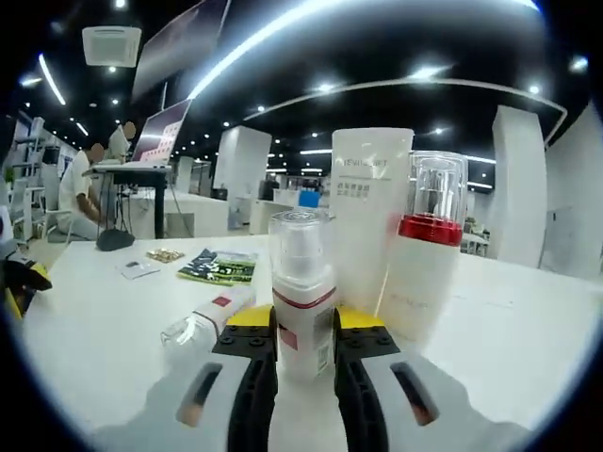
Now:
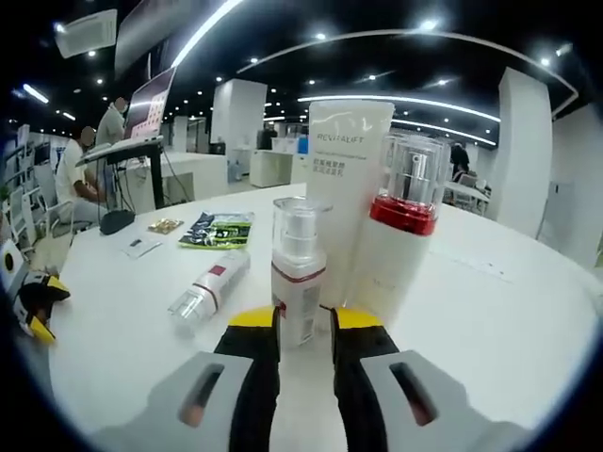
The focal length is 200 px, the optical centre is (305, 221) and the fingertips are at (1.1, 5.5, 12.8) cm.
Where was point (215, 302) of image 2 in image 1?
[216, 332]
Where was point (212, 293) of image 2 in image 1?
[214, 323]
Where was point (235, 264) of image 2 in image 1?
[240, 298]
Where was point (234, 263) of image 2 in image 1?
[239, 297]
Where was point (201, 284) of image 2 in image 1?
[201, 313]
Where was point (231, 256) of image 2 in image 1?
[235, 291]
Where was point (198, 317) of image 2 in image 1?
[196, 346]
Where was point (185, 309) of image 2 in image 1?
[181, 335]
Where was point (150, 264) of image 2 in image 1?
[145, 288]
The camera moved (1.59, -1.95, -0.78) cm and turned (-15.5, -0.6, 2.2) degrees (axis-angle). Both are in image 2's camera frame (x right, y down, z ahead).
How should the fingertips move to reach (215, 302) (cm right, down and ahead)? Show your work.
Same point in image 1: (216, 332)
Lens distortion: too large to triangulate
Depth by eye ≈ 15.9 cm
Right of the camera ≈ -8.3 cm
Down from the camera ≈ 7.5 cm
Offset = (right, down, depth) - fingertips = (-8.3, 7.5, 15.9) - (1.1, 5.5, 12.8) = (-9.4, 2.0, 3.1) cm
Would the fingertips close on that exact spot? no
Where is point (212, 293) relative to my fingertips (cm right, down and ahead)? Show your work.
Same point in image 1: (214, 323)
Lens distortion: too large to triangulate
Depth by eye ≈ 15.8 cm
Right of the camera ≈ -8.4 cm
Down from the camera ≈ 6.6 cm
Offset = (right, down, depth) - fingertips = (-8.4, 6.6, 15.8) - (1.1, 5.5, 12.8) = (-9.5, 1.1, 3.0) cm
Would the fingertips close on that exact spot? no
